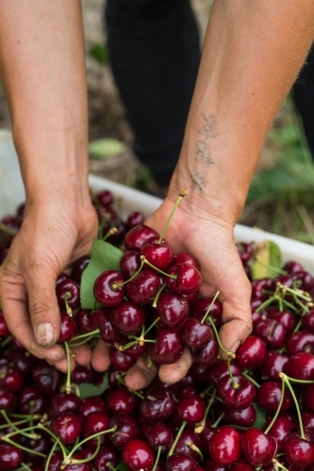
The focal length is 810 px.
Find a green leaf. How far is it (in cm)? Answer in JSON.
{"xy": [97, 267], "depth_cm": 48.6}
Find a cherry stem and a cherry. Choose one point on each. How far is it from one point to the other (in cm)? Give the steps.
Cherry stem: pixel (295, 402), depth ≈ 46.6 cm
Cherry: pixel (225, 446), depth ≈ 45.3 cm
Difference across the image ≈ 4.6 cm
Depth difference = 46.6 − 45.3 = 1.3 cm
Distance = √(difference across the image² + depth difference²) = √(4.6² + 1.3²) = 4.8 cm
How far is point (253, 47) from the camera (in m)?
0.472
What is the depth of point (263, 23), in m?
0.464
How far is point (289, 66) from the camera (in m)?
0.476
